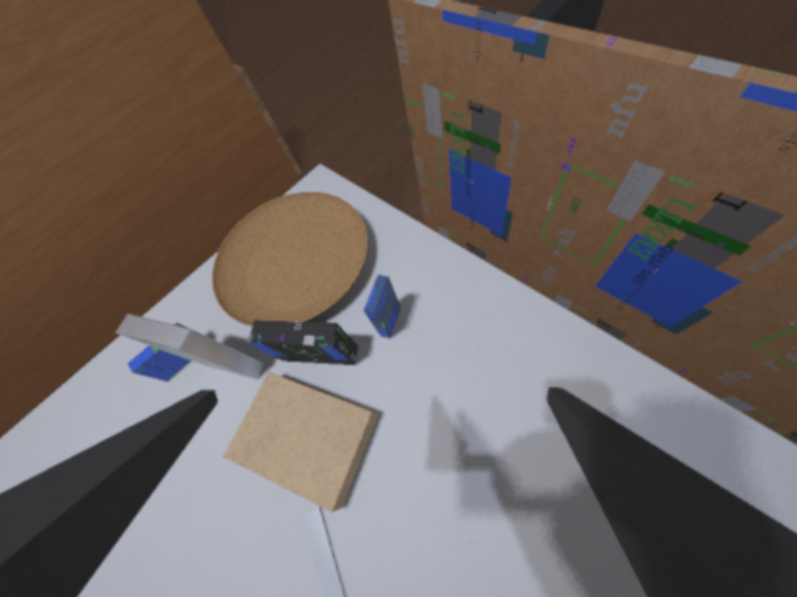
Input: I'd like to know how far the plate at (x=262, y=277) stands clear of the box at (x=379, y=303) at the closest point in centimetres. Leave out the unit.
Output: 4
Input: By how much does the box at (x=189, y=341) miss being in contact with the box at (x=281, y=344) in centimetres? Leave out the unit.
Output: 2
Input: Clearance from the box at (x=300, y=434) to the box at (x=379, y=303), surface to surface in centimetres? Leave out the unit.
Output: 7
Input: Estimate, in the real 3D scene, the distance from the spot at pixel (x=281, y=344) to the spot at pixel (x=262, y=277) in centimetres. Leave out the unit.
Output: 15
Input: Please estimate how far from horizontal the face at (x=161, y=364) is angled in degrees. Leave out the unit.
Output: 90
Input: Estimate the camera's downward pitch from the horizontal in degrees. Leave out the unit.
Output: 60
